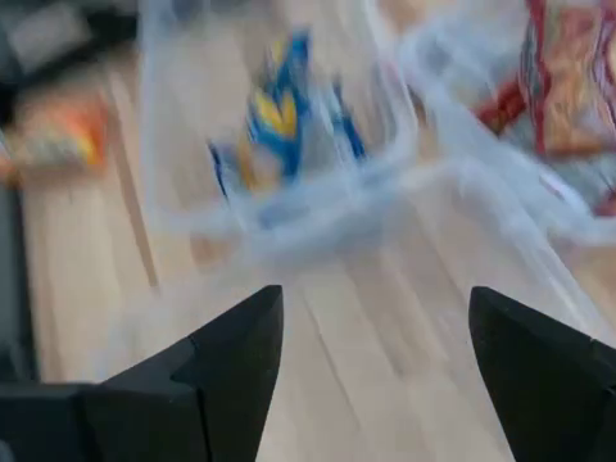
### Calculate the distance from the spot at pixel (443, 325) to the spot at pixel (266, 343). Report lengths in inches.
11.5 inches

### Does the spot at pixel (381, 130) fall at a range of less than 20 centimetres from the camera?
no

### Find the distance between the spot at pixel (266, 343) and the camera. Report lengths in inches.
3.5 inches

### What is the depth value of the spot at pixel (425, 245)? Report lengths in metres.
0.378 metres

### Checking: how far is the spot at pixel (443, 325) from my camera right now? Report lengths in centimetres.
34.6 centimetres

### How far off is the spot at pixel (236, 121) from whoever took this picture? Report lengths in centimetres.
50.4 centimetres

